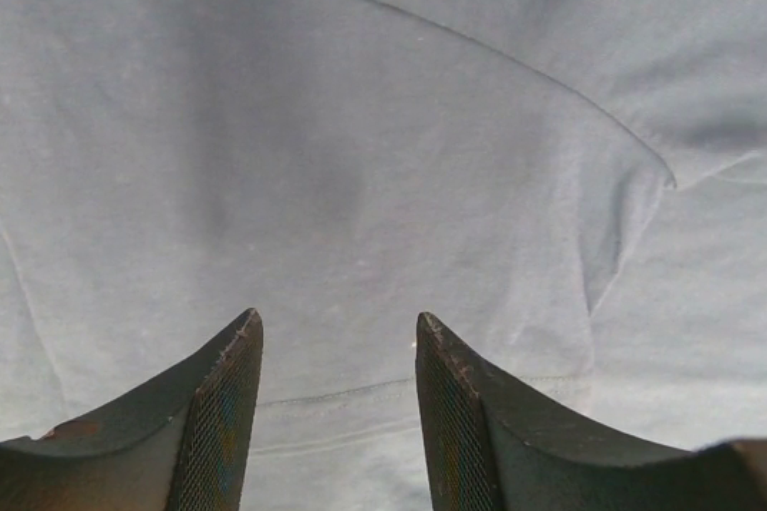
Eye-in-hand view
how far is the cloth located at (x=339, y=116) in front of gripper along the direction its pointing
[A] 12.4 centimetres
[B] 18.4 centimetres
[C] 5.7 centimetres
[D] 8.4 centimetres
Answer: C
